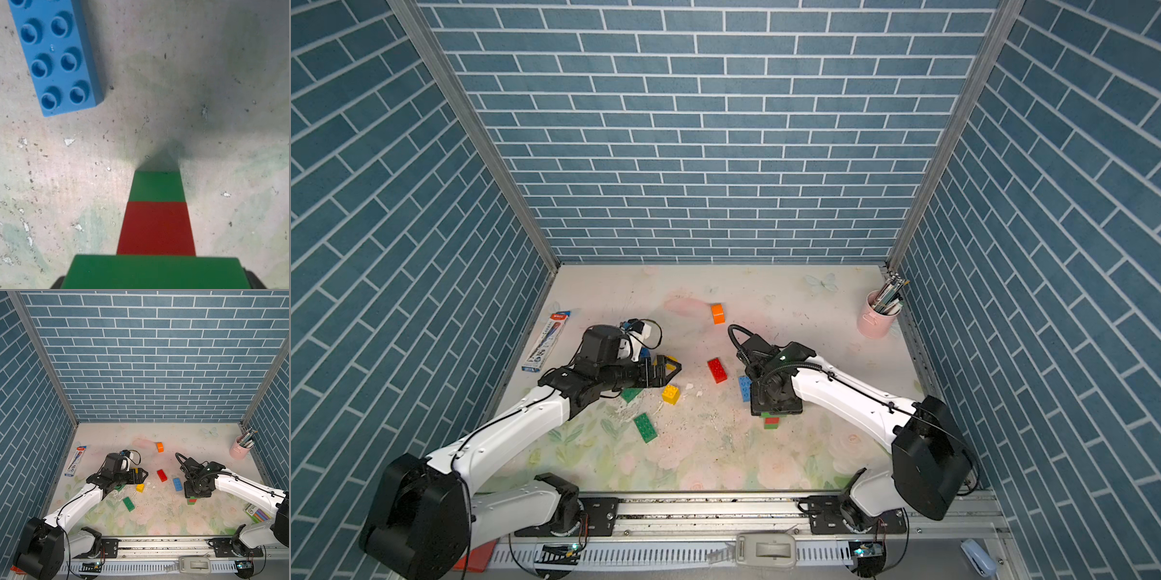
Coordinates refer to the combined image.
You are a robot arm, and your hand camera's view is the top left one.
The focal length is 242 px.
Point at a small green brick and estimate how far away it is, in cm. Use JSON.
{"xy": [157, 185], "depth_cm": 15.0}
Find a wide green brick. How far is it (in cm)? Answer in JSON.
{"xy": [156, 280], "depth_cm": 7.6}
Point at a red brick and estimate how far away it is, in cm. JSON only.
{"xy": [156, 227], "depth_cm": 11.6}
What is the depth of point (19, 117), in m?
0.16
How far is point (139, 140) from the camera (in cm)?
16.3
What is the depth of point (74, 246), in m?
0.19
